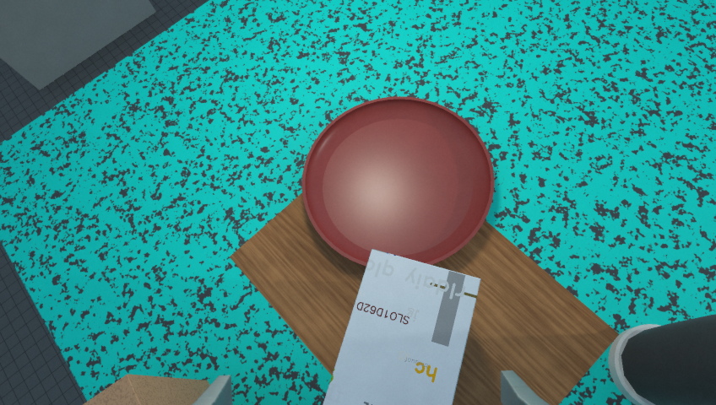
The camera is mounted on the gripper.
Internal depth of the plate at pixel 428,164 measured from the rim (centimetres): 2.0 centimeters
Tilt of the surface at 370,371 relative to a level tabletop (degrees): 0°
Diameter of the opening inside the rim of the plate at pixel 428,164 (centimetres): 23.9 centimeters
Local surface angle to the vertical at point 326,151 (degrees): 59°
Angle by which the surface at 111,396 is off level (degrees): 0°
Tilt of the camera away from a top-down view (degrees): 23°
